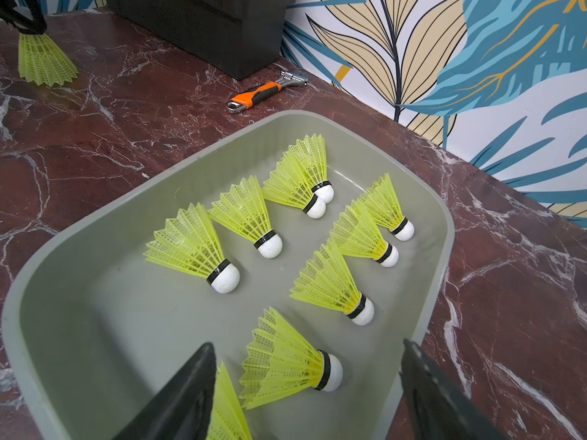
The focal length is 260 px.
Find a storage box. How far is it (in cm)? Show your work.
Pixel: (114, 331)
Endpoints: (18, 274), (443, 274)
Apparent span = 443 - 18 = 425 px
Actual span ≈ 32.8 cm
Distance = focal length * actual span / apparent span = 260 * 32.8 / 425 = 20.1 cm
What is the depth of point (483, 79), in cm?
43.8
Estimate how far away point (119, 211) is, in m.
0.22
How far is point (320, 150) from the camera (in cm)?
33.5
